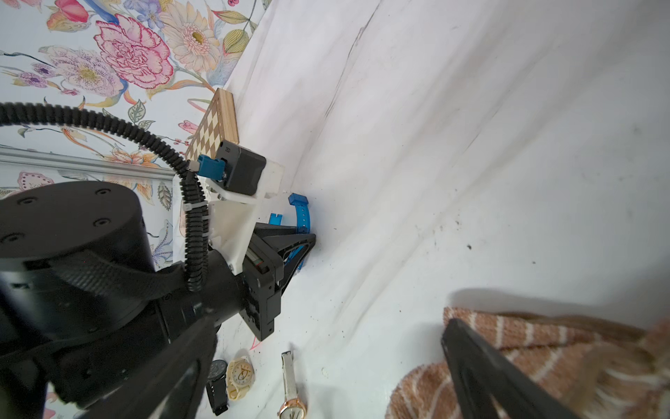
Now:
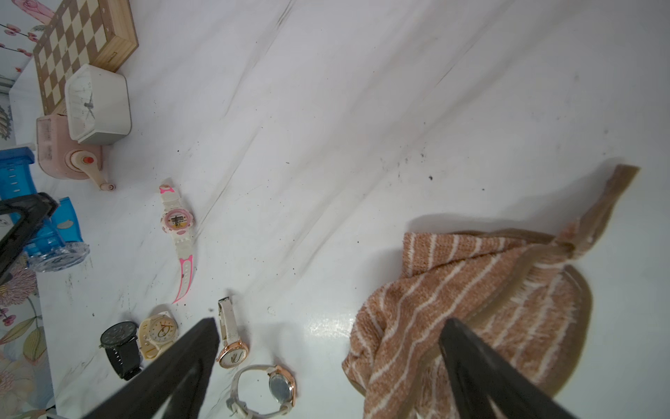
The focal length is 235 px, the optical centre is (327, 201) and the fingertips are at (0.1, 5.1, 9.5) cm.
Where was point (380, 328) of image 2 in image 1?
[415, 416]
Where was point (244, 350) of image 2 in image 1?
[301, 410]
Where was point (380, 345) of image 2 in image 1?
out of view
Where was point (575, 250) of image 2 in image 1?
[656, 362]
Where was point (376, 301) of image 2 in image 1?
[409, 384]
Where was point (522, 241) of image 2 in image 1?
[596, 335]
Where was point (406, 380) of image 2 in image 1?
out of view
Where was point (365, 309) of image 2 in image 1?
[399, 391]
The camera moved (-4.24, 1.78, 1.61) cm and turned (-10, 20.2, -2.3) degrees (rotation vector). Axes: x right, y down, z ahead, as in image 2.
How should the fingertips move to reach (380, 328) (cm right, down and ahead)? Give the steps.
Same point in image 1: (415, 416)
Lens distortion: small
With the camera's turn undone = (415, 416) rotated by (10, -20.2, 2.3) degrees = (317, 343)
Disparity in x = 317 − 380 = -63 px
Pixels from centre = 317 − 327 = -10 px
Depth = (focal length × move right − pixels from centre × move ahead) ÷ disparity = (235 × (-4.24) − (-10) × 1.61) ÷ (-63) = (-996.4 − (-16.1)) ÷ (-63) = -980.3 ÷ (-63) = 15.6 cm
Right of the camera ≈ 3.6 cm
Down from the camera ≈ 7.9 cm
From the fingertips = (right, down, depth) − fingertips = (3.6, 7.9, 15.6) − (0.1, 5.1, 9.5) = (3.5, 2.8, 6.1) cm
Would the fingertips close on that exact spot? no
